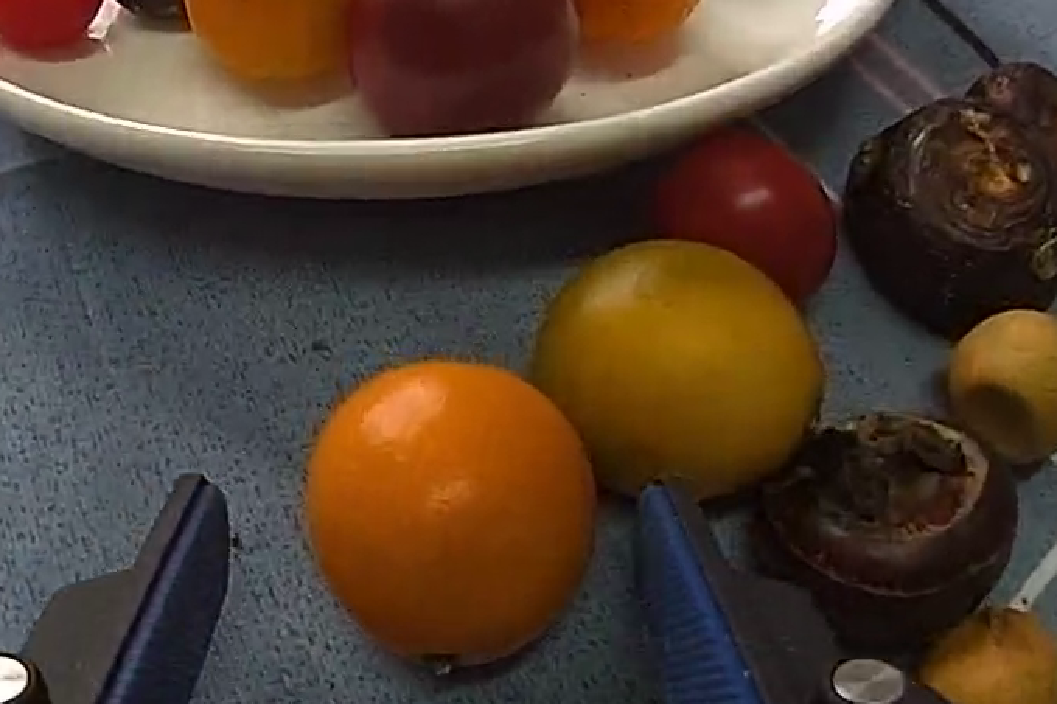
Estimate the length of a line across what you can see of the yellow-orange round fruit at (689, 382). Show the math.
Physical size ≈ 3.8 cm
Edges: (603, 255), (756, 480)
Apparent size = √((756 − 603)² + (480 − 255)²) = 272 px
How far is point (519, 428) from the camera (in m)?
0.113
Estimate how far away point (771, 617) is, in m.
0.087
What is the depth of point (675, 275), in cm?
12.7
